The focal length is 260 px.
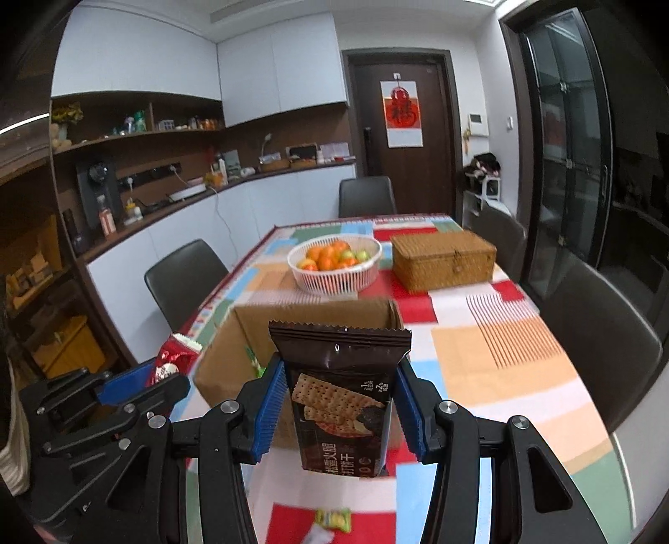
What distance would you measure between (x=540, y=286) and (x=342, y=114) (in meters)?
2.137

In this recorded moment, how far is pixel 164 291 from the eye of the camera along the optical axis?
0.787 metres

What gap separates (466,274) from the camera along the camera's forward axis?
1.931 ft

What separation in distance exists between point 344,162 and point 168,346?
2008 mm

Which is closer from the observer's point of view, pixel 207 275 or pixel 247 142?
pixel 207 275

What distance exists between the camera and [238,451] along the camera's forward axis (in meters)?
0.061

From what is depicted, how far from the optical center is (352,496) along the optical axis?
0.239 metres

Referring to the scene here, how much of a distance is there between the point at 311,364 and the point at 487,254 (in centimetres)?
60.9

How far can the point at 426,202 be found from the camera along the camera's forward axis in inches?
93.28

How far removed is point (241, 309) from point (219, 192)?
1.516 m

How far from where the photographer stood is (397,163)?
2.210m

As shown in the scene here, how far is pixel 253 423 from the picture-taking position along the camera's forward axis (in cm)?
7.1

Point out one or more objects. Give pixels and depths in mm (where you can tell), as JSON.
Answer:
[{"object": "box", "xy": [234, 352], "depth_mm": 344}, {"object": "dark brown cracker packet", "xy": [343, 402], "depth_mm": 113}, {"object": "small green snack", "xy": [333, 519]}]

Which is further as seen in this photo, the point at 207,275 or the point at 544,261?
the point at 544,261

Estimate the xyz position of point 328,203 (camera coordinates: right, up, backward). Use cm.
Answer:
(-8.1, 67.9, -199.3)

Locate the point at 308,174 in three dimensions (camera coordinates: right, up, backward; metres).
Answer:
(-0.238, 0.900, -1.889)

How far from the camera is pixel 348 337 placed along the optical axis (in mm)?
106
